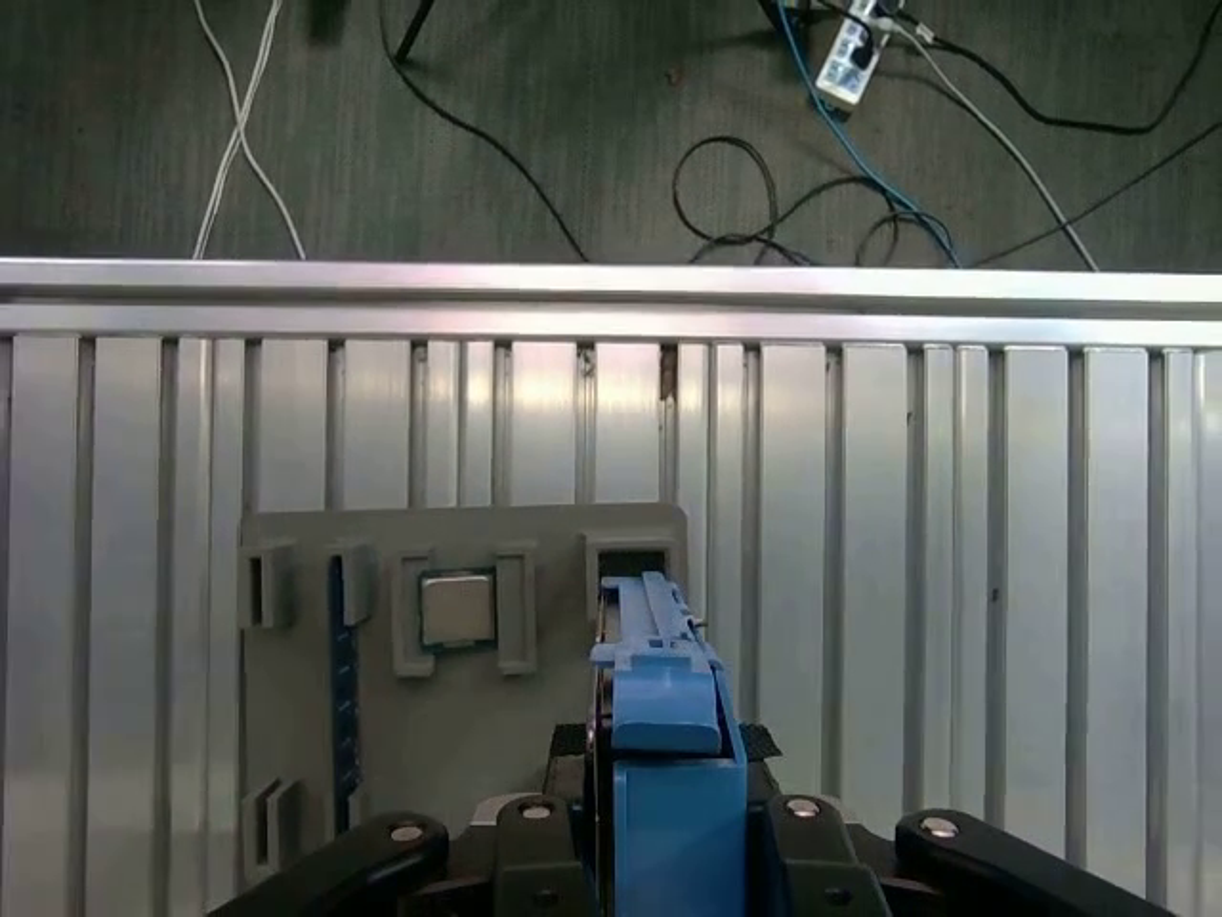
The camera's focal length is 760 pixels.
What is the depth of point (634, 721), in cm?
12.3
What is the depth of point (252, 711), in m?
0.355
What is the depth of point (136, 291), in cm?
36.3
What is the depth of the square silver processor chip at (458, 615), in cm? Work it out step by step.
Physical size ≈ 3.4 cm
Opposite edges: (458, 572), (458, 646)
Apparent size = 646 - 572 = 74 px
Depth = focal length * physical size / apparent size = 760 * 3.4 / 74 = 34.9 cm
